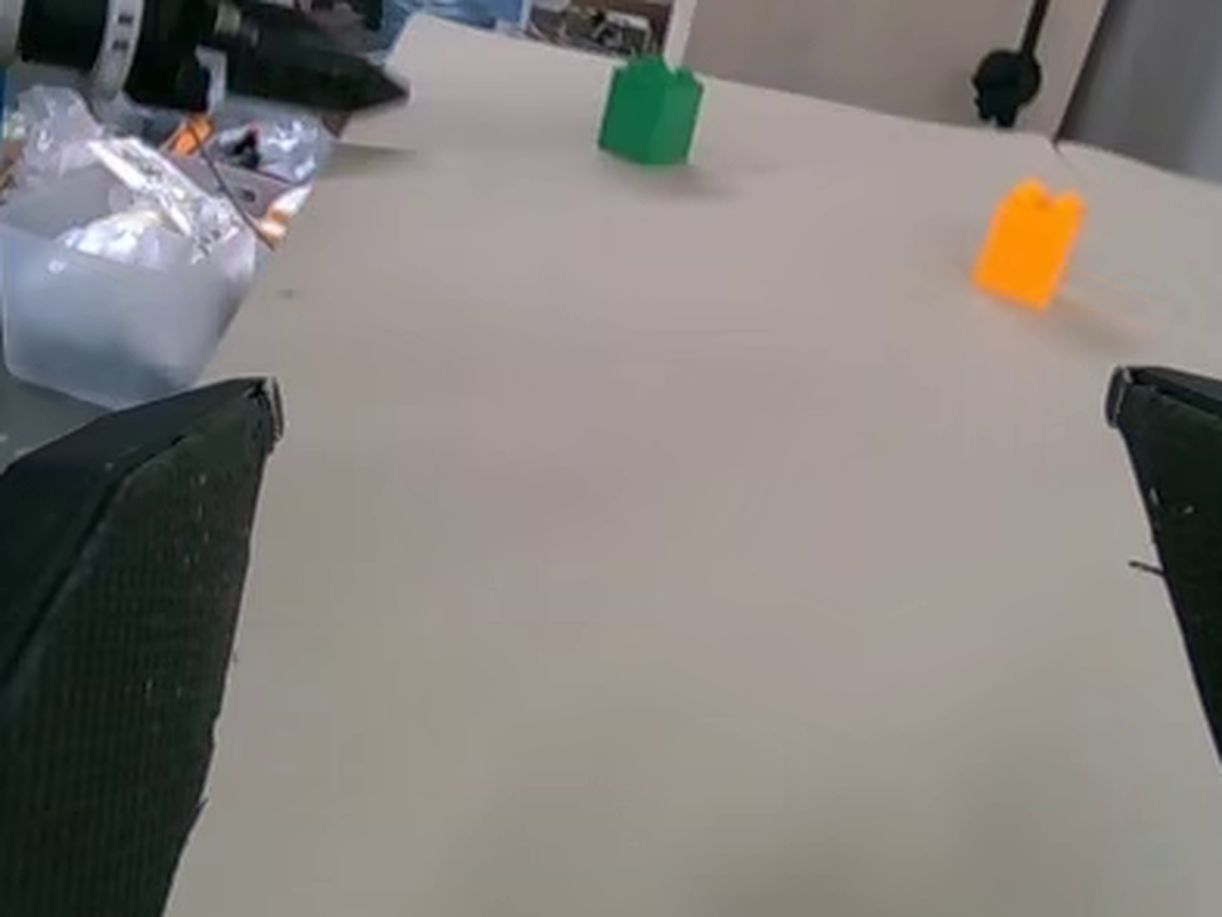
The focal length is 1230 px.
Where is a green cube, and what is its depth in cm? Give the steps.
Location: (654, 97)
Edge pixels: (641, 162), (665, 59)
Apparent size = √((665 − 641)² + (162 − 59)²) = 106 px
Real size ≈ 4.9 cm
Distance = focal length × real size / apparent size = 1230 × 4.9 / 106 = 56.9 cm
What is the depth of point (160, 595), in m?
0.077
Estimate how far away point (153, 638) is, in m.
0.076
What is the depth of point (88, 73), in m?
0.441
